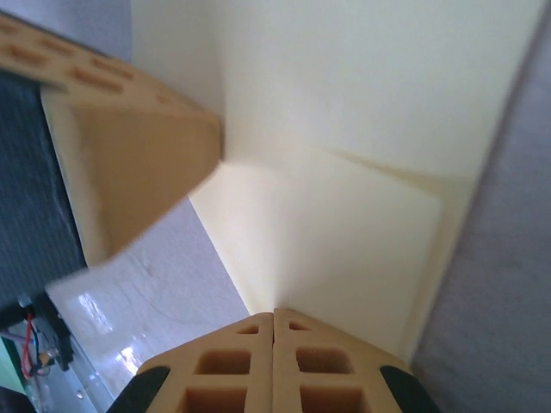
Query: I want the one farther from the camera, the point at (109, 206) or the point at (153, 232). Answer in a sentence.
Result: The more distant is the point at (153, 232).
Query: how far is the paper at (344, 172) from the point at (455, 350) in real life
Tell me briefly.
Result: 0.039m
Query: Based on this photo, what's the distance between the point at (109, 206) and the point at (153, 232)? Tell me briefly.
Result: Around 0.071m, point to point.
Query: Say whether the point at (166, 33) sits closer to the lens than the point at (58, 125) does.
Result: No
Query: Between the point at (265, 273) and the point at (58, 125), how far is it? Tell me briefly.
Result: Around 0.059m, point to point.
Query: what is distance of the paper at (344, 172) to the camera
Tell me briefly.
Result: Approximately 0.066m.
